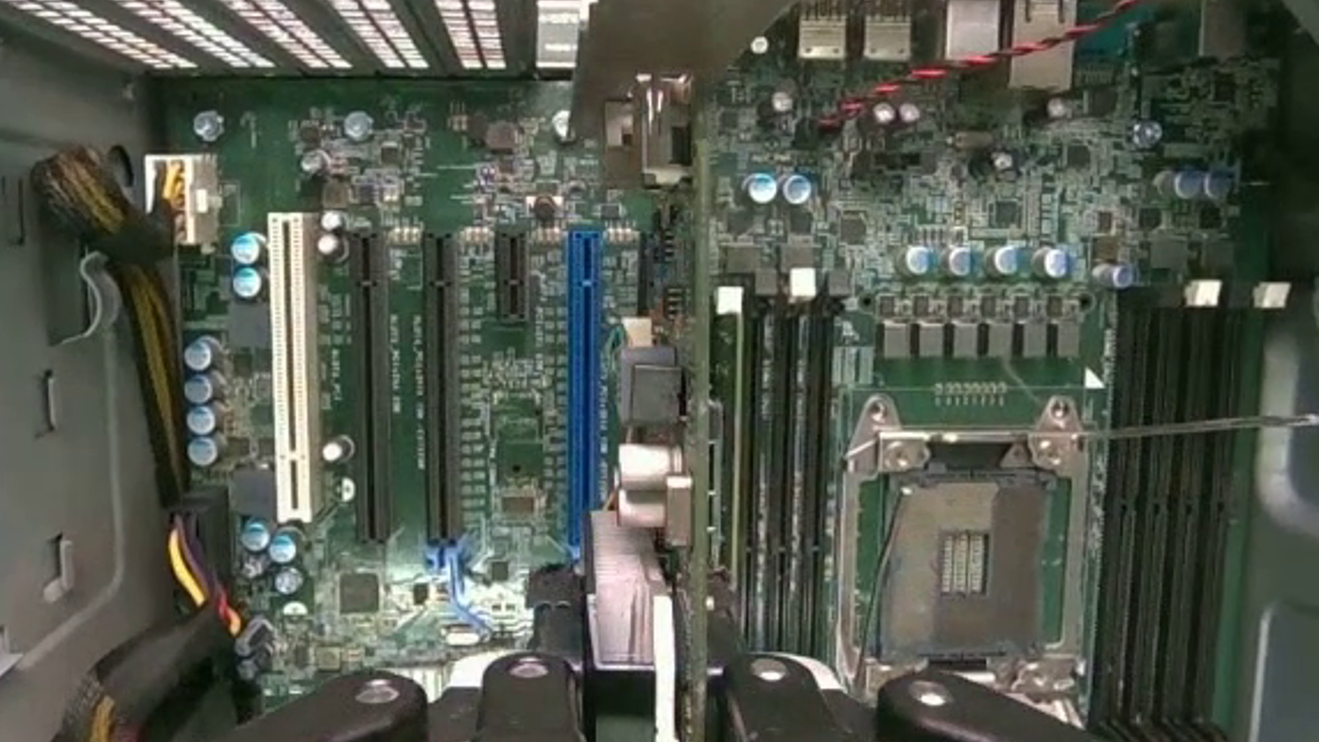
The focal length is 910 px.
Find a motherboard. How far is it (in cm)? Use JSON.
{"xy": [444, 306], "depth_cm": 26.0}
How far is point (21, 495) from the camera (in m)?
0.195
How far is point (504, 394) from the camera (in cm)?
26.6
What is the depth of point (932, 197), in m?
0.265
